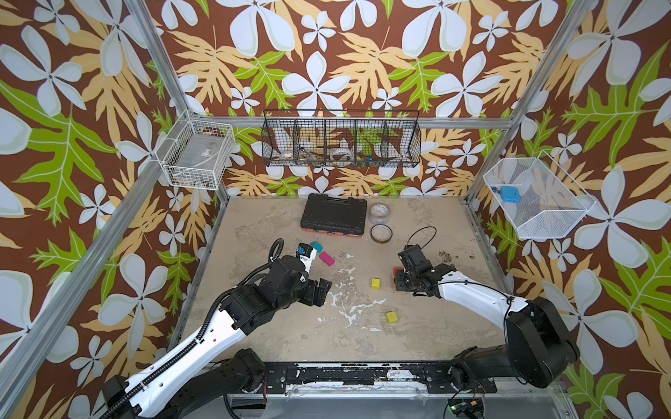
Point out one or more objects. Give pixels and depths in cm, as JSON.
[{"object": "yellow-green cube", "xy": [392, 317], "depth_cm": 85.0}, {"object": "magenta block", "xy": [328, 260], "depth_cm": 101.0}, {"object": "black tool case", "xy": [322, 213], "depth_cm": 111.0}, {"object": "blue object in basket", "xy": [511, 194], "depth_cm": 87.2}, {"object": "clear tape roll", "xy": [379, 213], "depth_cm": 116.5}, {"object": "brown tape roll", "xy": [377, 241], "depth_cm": 107.0}]
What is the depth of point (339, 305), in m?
0.90
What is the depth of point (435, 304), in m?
0.91
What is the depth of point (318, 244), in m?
1.07
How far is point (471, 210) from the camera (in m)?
1.25
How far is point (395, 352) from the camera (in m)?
0.81
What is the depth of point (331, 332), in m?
0.85
